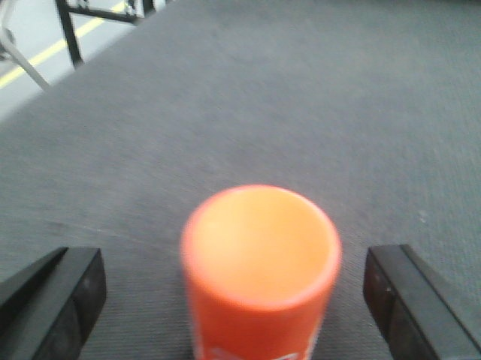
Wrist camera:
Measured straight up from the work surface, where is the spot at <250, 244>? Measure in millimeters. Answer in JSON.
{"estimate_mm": 75}

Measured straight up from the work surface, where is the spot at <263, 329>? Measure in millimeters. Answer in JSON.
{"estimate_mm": 65}

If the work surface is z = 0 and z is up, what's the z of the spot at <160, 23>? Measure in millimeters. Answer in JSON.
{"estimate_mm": 0}

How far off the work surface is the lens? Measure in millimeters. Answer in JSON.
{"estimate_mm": 161}

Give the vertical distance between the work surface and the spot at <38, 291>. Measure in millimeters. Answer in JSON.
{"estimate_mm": 79}

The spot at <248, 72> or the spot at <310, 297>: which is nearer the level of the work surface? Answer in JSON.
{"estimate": "spot at <248, 72>"}

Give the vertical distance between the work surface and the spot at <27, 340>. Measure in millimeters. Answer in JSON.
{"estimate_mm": 86}

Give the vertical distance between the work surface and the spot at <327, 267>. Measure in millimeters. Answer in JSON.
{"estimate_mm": 73}

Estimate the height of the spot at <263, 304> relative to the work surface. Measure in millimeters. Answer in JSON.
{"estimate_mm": 73}

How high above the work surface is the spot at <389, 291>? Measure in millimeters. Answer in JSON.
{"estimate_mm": 79}

